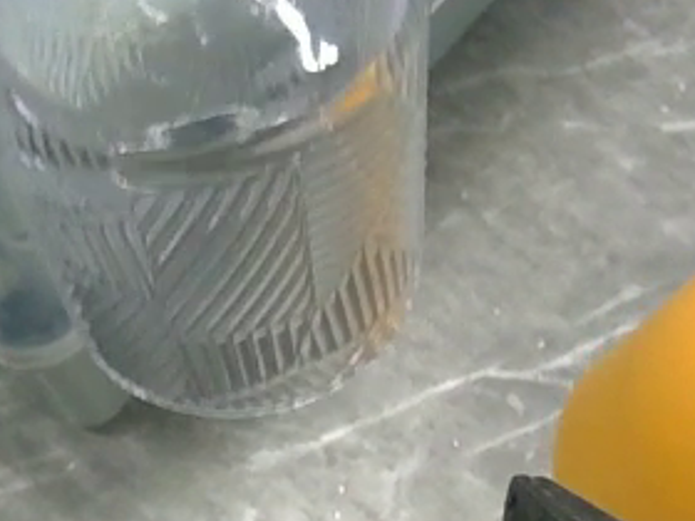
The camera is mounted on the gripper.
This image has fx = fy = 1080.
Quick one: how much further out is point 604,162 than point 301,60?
14.5 inches
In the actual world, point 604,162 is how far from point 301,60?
15.3 inches
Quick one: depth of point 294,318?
6.5 inches
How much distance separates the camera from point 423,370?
17.9 inches
